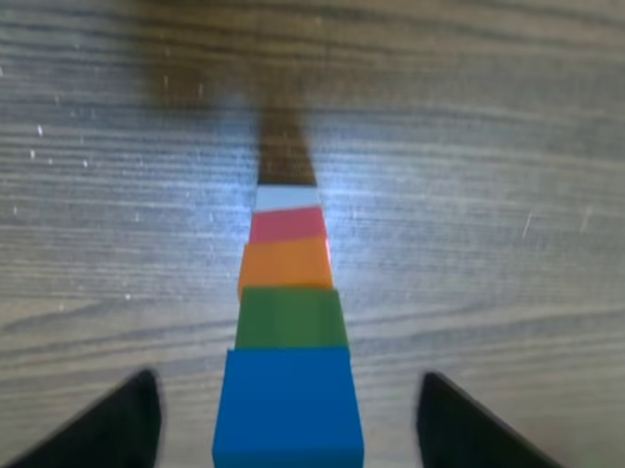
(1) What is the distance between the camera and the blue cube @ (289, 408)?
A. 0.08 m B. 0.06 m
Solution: A. 0.08 m
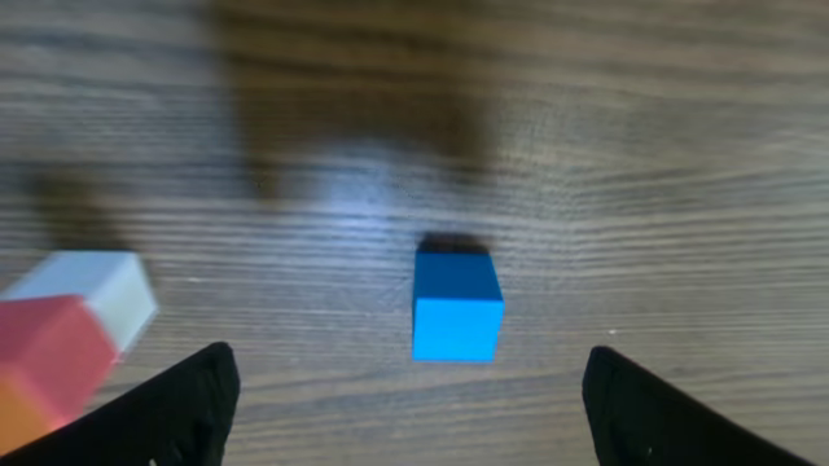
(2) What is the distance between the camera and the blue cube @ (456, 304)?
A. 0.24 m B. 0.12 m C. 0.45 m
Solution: B. 0.12 m
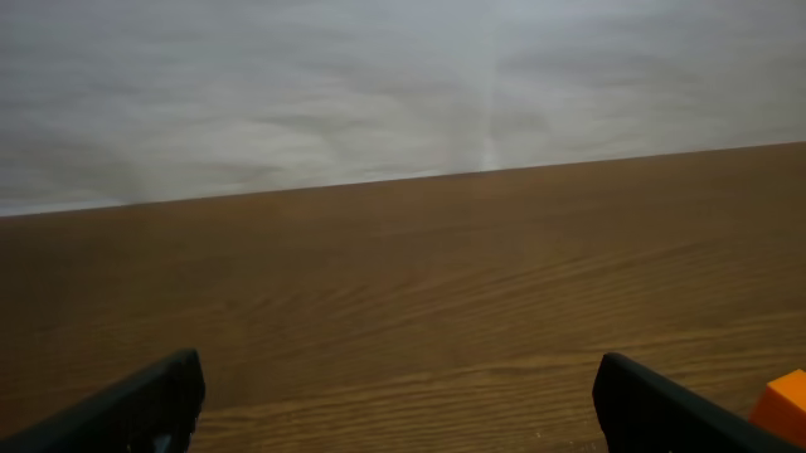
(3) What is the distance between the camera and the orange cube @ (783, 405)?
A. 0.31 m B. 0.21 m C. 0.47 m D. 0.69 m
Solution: B. 0.21 m
